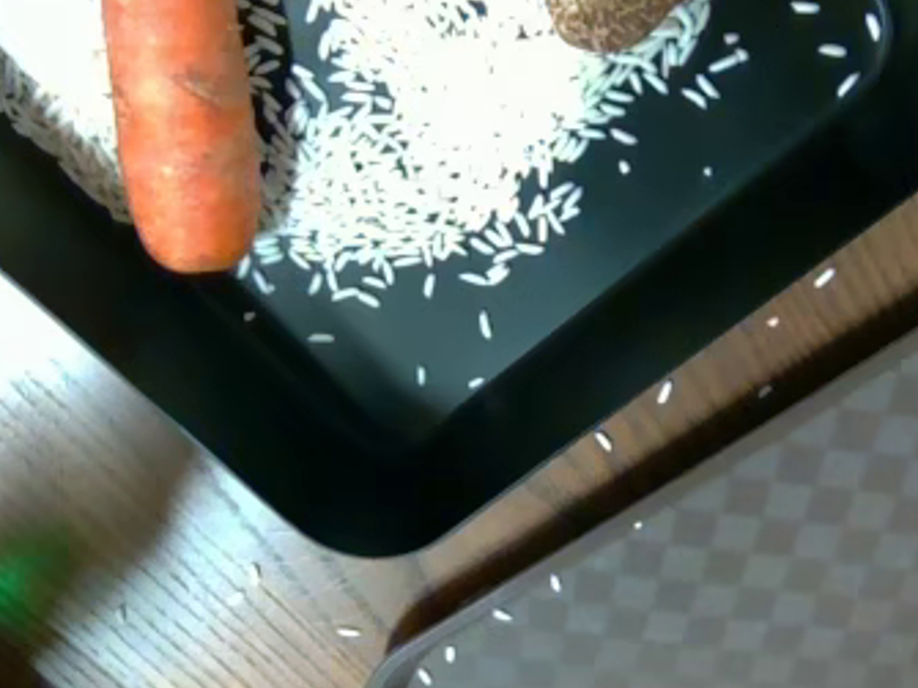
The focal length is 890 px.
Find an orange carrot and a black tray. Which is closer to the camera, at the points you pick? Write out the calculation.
Orange carrot: at (182, 83), depth ≈ 17.6 cm
Black tray: at (376, 453), depth ≈ 24.2 cm
Comparison: 17.6 < 24.2
Closer to the camera: orange carrot
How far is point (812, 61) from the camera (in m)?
0.201
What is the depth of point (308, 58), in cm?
19.8
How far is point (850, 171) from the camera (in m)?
0.198
